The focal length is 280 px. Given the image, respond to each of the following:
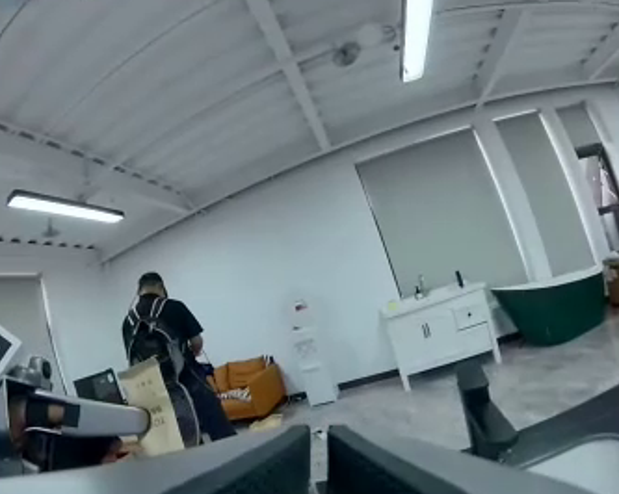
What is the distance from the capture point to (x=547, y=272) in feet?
8.29

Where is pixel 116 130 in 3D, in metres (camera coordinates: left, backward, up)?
(1.571, -2.023, 0.994)

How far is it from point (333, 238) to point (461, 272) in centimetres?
147.9

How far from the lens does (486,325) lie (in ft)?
7.30

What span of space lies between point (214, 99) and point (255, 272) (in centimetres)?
193.7

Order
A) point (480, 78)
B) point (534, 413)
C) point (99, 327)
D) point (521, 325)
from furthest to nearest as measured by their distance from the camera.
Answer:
point (99, 327) → point (480, 78) → point (521, 325) → point (534, 413)

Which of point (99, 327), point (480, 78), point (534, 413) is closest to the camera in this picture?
point (534, 413)

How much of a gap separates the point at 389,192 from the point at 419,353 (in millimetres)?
1795

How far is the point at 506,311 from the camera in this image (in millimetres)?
2361

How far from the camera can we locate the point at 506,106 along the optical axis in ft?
9.51

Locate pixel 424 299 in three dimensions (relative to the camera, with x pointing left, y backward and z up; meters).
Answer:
(-1.076, -2.453, -0.475)

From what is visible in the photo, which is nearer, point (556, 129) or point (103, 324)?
point (556, 129)

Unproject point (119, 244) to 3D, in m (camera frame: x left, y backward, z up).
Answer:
(2.858, -3.829, 0.117)

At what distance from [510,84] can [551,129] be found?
773 millimetres

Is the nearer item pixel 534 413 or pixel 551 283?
pixel 534 413

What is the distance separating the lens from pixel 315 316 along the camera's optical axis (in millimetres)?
3094

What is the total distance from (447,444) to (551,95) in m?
4.20

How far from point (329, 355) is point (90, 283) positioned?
3.73 m

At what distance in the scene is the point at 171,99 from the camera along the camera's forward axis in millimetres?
1973

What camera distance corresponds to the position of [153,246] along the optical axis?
378.6cm

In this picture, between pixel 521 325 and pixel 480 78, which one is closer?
pixel 521 325

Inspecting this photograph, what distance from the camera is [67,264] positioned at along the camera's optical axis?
134.26 inches

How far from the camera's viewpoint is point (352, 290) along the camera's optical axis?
3041 millimetres
